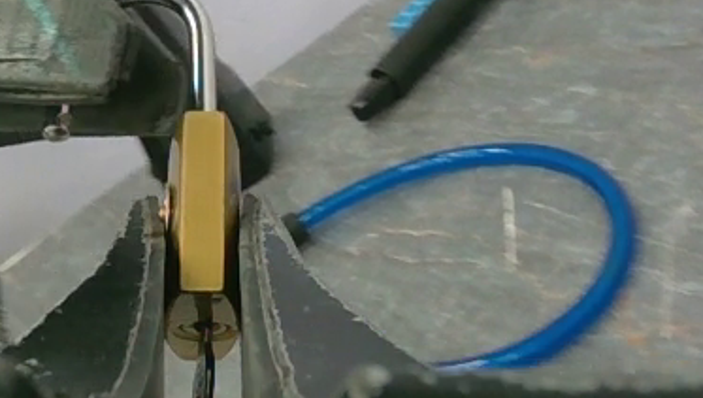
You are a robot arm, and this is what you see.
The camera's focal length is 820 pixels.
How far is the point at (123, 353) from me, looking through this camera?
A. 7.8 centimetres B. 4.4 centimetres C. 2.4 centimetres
A
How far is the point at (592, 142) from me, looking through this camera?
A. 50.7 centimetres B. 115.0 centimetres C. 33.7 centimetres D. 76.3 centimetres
A
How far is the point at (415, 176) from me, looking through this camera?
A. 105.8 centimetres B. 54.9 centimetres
B
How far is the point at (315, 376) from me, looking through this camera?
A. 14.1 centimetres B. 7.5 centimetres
B
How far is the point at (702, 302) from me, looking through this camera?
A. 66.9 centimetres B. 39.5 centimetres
B
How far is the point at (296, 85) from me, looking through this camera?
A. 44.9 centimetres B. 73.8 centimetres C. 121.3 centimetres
B
